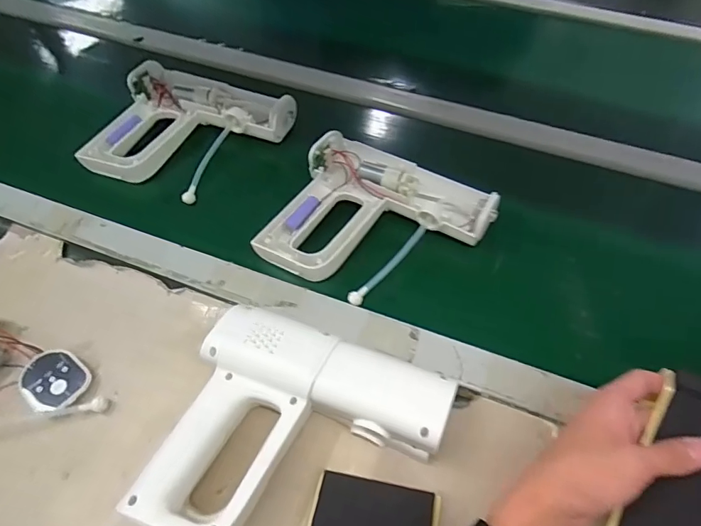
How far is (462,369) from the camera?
432 mm

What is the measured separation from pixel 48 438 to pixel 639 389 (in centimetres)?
48.2

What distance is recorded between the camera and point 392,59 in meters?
1.151

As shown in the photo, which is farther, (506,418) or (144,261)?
(144,261)

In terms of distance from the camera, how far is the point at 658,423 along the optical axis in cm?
32.6

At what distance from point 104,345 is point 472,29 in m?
0.997

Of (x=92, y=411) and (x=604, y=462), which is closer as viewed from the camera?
(x=604, y=462)

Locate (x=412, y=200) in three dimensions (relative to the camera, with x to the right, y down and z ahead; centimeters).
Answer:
(7.2, -7.1, 53.3)

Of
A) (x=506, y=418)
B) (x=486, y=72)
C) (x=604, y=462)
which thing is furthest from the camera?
(x=486, y=72)

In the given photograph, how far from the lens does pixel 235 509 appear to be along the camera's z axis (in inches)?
13.20

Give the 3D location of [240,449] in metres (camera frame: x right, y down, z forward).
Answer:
(-0.086, 0.147, 0.379)

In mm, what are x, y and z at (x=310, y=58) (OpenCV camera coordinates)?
(-98, -511, 1189)

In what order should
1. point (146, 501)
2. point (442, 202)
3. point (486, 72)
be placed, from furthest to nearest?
point (486, 72)
point (442, 202)
point (146, 501)

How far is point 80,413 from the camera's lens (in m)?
0.430

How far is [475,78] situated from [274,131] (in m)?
0.711

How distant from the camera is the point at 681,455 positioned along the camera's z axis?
299 mm

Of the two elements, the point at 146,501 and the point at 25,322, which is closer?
the point at 146,501

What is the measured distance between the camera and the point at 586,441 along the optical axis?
30.9 cm

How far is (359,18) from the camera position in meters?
1.113

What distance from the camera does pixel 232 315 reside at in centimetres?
41.1

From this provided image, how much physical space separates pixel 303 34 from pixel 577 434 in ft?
3.639

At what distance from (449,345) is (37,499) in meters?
0.364

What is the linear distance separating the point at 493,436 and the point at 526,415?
0.034 metres
